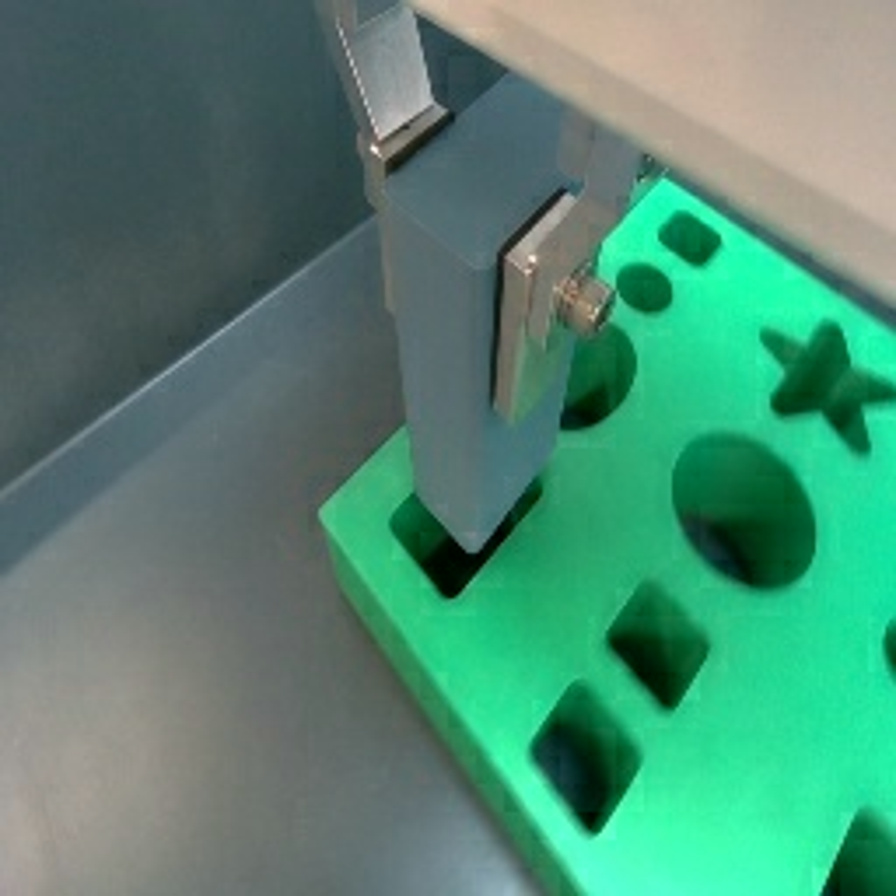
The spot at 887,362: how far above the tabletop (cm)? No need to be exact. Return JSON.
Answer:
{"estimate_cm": 5}
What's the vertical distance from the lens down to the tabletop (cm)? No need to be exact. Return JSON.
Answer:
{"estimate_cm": 23}
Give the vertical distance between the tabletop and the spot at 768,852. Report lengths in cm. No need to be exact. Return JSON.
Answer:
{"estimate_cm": 5}
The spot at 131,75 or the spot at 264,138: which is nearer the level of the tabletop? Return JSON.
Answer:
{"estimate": "spot at 264,138"}
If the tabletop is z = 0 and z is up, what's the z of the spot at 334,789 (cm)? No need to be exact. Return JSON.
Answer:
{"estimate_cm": 0}
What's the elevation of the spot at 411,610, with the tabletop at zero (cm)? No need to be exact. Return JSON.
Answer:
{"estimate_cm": 5}
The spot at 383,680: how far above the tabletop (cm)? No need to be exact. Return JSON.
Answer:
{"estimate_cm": 0}
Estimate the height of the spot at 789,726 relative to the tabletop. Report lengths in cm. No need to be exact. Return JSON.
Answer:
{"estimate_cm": 5}
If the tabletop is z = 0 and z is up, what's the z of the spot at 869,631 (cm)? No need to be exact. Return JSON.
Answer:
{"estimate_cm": 5}
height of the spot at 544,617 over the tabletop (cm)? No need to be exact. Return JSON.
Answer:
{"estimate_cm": 5}
